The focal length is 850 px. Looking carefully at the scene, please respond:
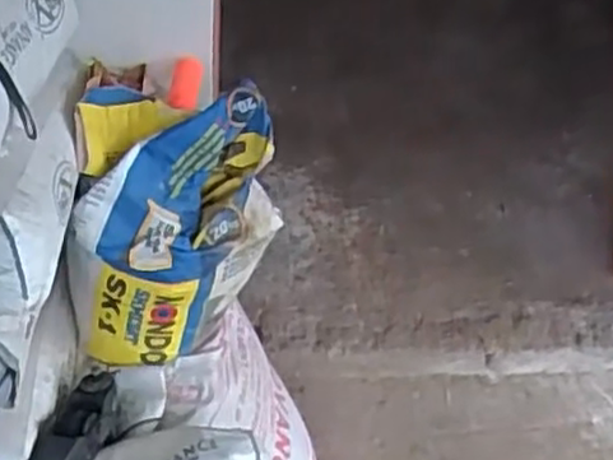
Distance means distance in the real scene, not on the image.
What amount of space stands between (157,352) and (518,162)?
1.137 meters

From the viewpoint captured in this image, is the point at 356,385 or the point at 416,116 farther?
the point at 416,116

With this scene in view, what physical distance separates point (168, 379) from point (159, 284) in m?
0.166

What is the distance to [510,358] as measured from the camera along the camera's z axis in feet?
5.263

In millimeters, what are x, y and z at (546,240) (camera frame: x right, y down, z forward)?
(458, 13, 1756)

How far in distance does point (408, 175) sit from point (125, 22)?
3.148 ft

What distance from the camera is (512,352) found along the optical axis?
160.2cm

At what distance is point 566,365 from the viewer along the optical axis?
1615mm

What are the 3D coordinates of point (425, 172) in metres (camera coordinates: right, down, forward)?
(0.246, -0.125, 1.858)

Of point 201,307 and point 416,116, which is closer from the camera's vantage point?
point 201,307

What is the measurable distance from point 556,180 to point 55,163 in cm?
133.4

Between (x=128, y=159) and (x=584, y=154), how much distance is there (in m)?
1.301

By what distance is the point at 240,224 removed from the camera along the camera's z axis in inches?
36.68

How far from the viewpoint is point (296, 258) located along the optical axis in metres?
1.692

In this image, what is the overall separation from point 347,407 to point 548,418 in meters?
0.335

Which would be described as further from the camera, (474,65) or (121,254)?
(474,65)

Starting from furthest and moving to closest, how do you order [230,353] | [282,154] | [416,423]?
[282,154] → [416,423] → [230,353]

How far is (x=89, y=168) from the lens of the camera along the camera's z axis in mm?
884

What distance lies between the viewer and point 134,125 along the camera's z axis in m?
0.895

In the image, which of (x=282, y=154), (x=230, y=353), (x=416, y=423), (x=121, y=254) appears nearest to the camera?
(x=121, y=254)

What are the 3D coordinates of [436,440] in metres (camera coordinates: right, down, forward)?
(0.205, 0.339, 1.499)

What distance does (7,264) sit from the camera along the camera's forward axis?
0.686m

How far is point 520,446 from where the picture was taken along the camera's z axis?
1525 mm
